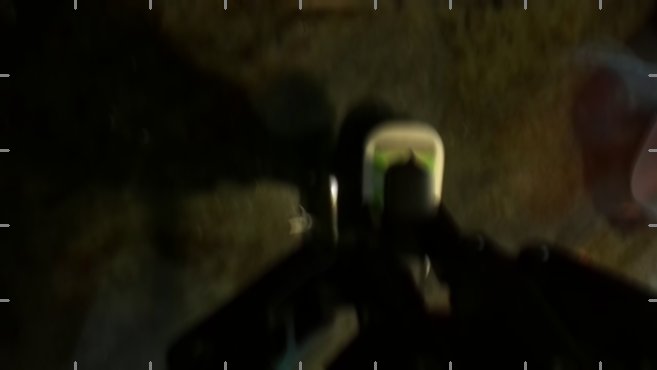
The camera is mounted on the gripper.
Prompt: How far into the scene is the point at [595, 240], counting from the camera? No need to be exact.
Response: 300 millimetres

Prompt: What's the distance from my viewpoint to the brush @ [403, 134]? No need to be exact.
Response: 169 millimetres

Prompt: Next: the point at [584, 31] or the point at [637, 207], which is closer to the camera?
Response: The point at [584, 31]

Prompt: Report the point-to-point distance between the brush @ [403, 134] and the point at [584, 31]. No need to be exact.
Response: 161 millimetres

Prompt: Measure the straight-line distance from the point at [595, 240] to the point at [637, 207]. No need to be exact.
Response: 47 millimetres

